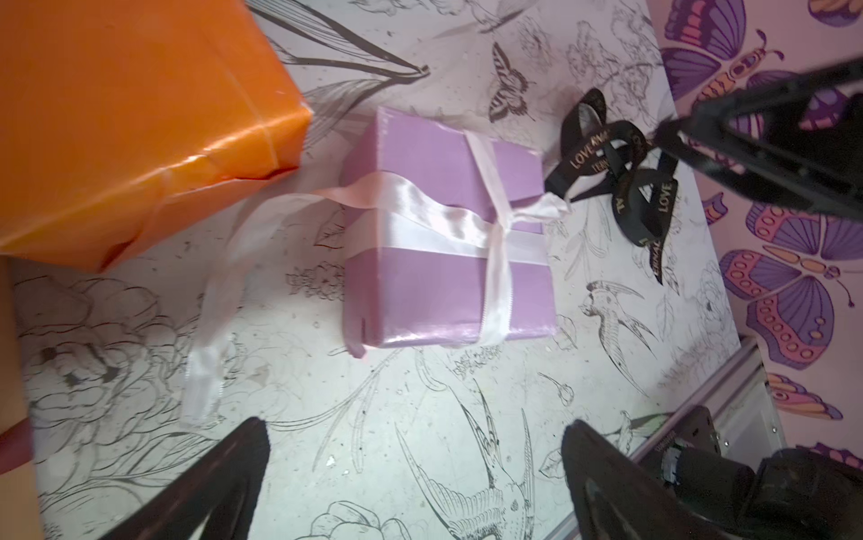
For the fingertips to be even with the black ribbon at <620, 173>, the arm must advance 34.0 centimetres.
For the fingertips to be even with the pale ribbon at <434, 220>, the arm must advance 10.8 centimetres.
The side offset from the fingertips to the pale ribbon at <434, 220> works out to 1.0 centimetres right.
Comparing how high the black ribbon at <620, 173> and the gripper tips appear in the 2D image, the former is higher.
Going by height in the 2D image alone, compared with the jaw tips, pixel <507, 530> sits lower.
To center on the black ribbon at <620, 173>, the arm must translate right.
